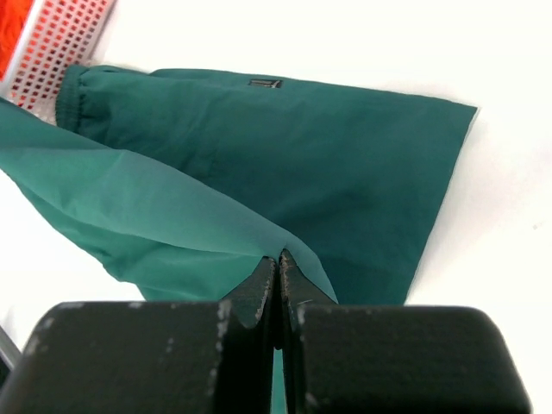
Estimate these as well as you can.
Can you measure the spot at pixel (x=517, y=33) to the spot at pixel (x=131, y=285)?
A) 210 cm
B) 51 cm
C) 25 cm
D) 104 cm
B)
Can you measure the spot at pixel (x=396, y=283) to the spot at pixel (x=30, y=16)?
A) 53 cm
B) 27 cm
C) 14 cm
A)
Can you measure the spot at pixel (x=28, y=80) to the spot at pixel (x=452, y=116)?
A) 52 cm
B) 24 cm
A)
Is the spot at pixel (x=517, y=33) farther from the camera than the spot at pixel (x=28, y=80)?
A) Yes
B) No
B)
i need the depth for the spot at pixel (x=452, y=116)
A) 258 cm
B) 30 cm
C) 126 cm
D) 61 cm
B)
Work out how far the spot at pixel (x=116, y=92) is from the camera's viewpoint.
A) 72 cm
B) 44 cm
B)
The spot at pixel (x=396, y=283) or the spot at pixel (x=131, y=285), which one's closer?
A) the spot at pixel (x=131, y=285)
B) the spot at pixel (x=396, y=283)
B)
